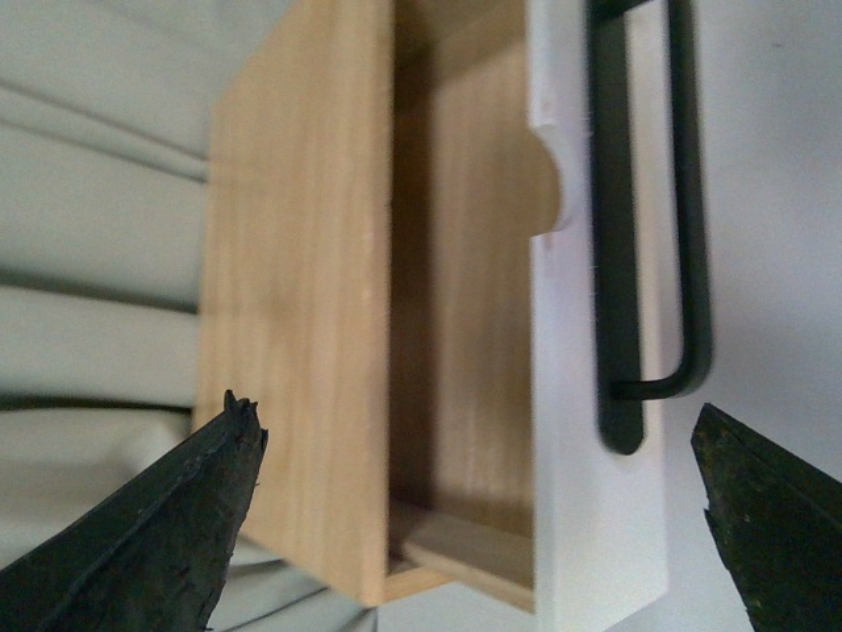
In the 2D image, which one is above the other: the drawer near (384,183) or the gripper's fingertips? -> In the 2D image, the drawer near (384,183) is above the gripper's fingertips.
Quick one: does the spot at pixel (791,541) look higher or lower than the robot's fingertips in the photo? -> In the photo, the spot at pixel (791,541) appears lower than the robot's fingertips.
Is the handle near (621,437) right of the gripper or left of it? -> Right, no doubt.
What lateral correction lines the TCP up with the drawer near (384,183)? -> Roughly 2.7 centimetres to the left for the drawer.
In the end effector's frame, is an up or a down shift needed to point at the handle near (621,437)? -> The gripper should go down.
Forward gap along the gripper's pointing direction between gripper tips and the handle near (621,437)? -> 6.8 centimetres.
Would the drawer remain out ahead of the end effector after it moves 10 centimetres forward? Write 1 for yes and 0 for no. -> 1
